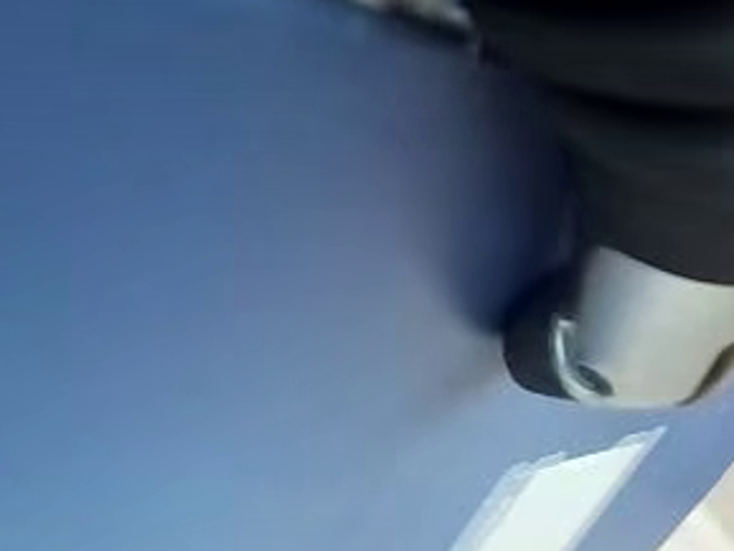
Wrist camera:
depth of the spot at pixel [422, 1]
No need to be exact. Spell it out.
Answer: Eight centimetres.
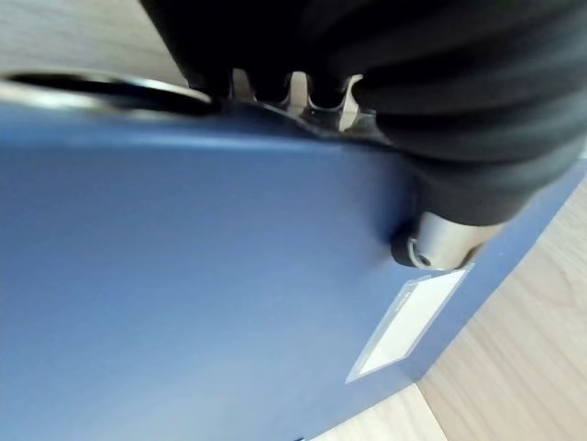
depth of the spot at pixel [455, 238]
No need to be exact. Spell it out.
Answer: Eight centimetres.
